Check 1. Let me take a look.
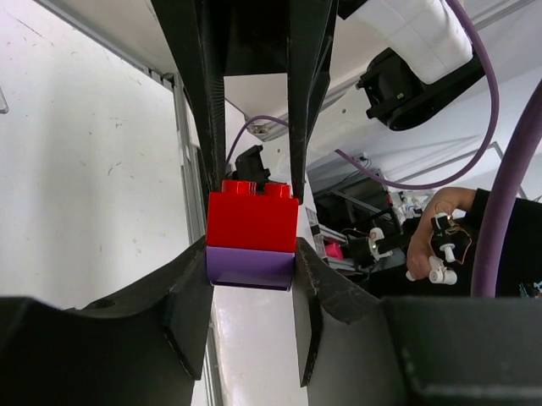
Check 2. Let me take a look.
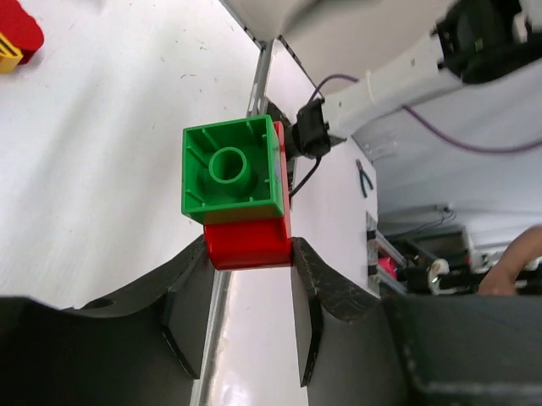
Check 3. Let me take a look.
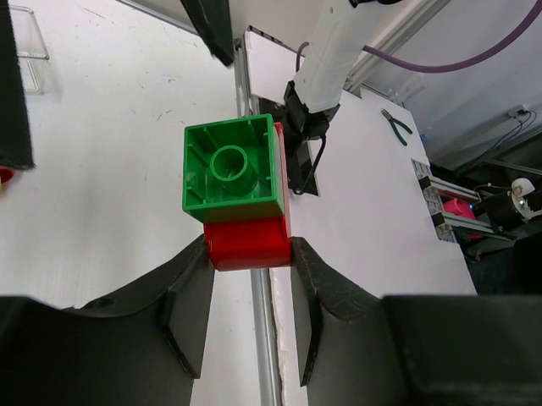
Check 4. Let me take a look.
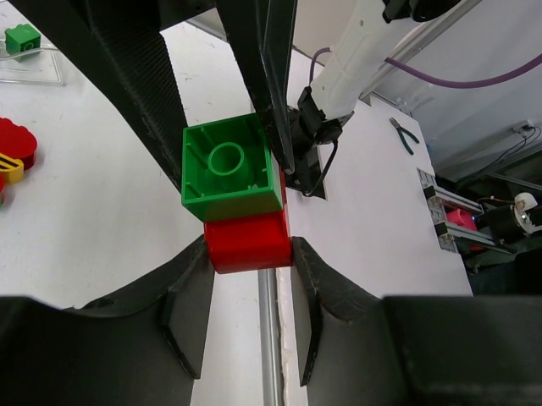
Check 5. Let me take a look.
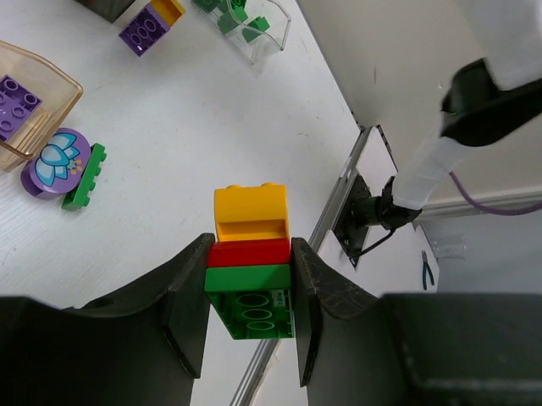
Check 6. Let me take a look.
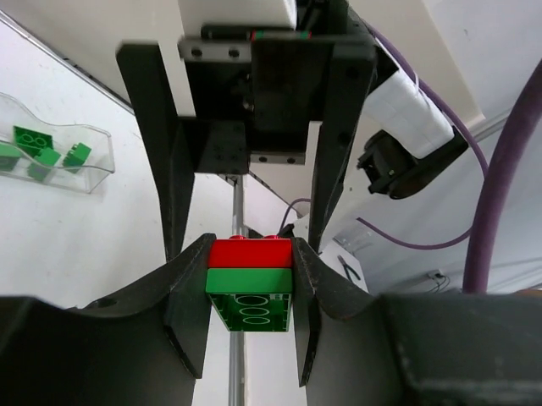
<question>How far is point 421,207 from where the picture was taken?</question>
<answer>Roughly 1.154 meters from the viewpoint.</answer>
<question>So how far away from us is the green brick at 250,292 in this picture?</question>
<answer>0.119 meters.</answer>
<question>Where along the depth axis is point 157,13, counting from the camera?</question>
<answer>Roughly 0.646 meters.</answer>
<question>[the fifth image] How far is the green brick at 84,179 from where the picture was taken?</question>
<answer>0.304 meters.</answer>
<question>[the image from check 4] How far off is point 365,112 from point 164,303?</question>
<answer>Straight line: 0.910 meters.</answer>
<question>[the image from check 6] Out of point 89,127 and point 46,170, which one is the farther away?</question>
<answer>Point 89,127 is more distant.</answer>
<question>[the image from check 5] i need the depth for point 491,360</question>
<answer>Maybe 0.029 meters.</answer>
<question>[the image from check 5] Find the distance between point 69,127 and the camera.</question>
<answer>Point 69,127 sits about 0.330 meters away.</answer>
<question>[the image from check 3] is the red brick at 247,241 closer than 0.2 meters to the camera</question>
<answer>yes</answer>
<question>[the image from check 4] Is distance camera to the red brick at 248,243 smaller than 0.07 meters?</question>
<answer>no</answer>
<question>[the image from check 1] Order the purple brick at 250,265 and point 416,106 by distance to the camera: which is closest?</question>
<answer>Pretty sure it's the purple brick at 250,265.</answer>
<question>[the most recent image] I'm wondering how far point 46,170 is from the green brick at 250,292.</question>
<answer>Somewhere around 0.448 meters.</answer>
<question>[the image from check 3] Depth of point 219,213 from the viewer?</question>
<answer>Around 0.117 meters.</answer>
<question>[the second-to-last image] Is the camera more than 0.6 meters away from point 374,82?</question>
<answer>yes</answer>
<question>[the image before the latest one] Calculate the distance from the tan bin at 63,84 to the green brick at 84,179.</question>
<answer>It comes to 0.083 meters.</answer>
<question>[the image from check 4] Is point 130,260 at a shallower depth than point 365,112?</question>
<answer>yes</answer>
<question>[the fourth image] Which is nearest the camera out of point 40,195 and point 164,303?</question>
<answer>Should be point 164,303.</answer>
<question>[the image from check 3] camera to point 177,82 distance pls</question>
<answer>It's 0.570 meters away.</answer>
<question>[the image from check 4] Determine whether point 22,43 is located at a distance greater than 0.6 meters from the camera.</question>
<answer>no</answer>
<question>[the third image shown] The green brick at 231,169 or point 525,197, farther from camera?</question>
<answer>I think point 525,197.</answer>
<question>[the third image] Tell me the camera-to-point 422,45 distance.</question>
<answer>About 0.893 meters from the camera.</answer>
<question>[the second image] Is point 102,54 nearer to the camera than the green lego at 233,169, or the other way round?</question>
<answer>The green lego at 233,169 is closer.</answer>
